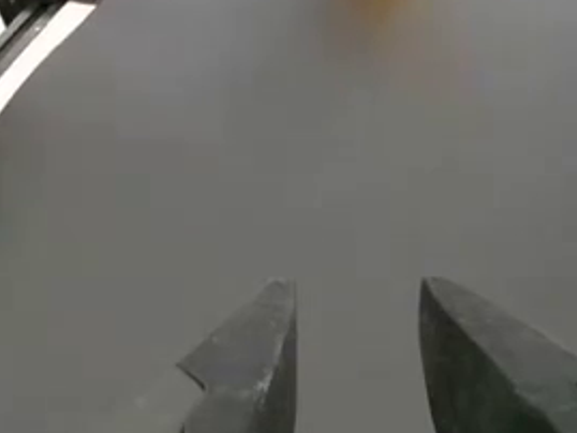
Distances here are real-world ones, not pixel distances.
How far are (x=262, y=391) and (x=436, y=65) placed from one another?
0.254m

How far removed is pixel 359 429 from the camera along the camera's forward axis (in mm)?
199

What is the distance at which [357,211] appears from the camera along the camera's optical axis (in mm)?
250

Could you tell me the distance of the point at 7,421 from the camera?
207mm

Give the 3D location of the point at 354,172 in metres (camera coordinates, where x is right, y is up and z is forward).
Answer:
(0.025, 0.017, 0.262)

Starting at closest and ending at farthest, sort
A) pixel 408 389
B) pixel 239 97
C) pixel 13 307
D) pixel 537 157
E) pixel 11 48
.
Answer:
1. pixel 408 389
2. pixel 13 307
3. pixel 537 157
4. pixel 239 97
5. pixel 11 48

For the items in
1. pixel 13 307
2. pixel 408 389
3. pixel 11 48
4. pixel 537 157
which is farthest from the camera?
pixel 11 48

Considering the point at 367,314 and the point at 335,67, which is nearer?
the point at 367,314

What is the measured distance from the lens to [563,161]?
259mm

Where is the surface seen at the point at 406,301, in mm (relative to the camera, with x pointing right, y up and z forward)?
(38, -27, 225)

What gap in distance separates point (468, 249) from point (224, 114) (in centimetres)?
11.4

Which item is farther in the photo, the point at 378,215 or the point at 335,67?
the point at 335,67

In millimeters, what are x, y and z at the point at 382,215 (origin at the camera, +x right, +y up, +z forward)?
(34, 1, 248)

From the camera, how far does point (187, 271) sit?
237 millimetres

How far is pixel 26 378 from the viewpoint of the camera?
0.707 feet

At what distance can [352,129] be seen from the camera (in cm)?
27.7

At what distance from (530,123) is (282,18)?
127 mm

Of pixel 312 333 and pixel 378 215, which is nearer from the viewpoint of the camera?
pixel 312 333

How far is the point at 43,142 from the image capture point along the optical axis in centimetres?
28.2

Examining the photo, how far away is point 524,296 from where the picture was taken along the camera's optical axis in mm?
224

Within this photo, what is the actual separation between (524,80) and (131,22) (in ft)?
0.605

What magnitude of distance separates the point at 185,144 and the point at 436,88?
4.21 inches

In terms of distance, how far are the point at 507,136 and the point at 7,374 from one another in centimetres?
19.7
